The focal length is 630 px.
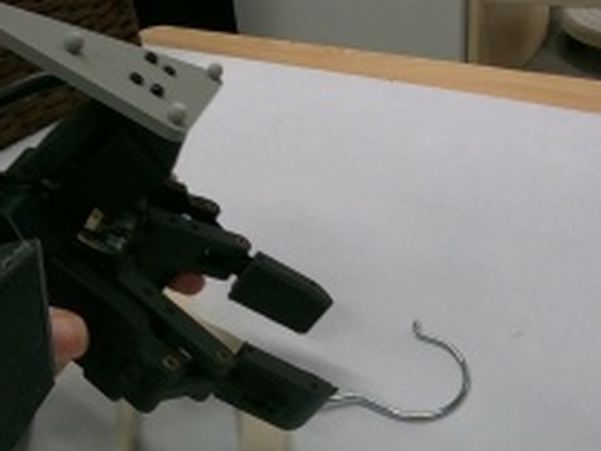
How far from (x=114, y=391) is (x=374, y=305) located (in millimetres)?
147

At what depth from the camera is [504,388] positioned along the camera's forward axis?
0.27 meters

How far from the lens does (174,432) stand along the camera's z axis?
10.51 inches

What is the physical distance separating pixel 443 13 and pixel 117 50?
1.47 meters

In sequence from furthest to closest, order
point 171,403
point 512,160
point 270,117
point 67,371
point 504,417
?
1. point 270,117
2. point 512,160
3. point 67,371
4. point 171,403
5. point 504,417

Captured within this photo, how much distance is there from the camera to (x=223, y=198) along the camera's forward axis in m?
0.41

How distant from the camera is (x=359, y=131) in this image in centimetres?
46.1

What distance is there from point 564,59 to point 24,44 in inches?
77.11

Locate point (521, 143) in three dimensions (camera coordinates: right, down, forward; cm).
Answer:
(14.5, -5.4, 41.7)

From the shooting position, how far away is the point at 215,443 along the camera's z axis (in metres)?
0.26

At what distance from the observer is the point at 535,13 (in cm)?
186.8

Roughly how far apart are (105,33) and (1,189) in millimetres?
391

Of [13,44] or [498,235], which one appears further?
[498,235]

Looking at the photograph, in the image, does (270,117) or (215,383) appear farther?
(270,117)

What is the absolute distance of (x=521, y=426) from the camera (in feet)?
0.82

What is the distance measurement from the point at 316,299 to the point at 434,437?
0.238 feet

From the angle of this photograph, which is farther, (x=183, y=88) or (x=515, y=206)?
(x=515, y=206)

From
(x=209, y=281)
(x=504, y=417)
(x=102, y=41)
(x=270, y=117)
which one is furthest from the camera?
(x=270, y=117)

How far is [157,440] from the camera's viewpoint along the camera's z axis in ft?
0.87

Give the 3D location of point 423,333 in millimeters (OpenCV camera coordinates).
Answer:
(57, 51, 295)

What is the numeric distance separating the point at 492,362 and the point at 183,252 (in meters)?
0.14

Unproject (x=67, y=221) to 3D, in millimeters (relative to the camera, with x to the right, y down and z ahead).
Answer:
(-78, -1, 209)

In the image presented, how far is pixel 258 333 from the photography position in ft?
1.01
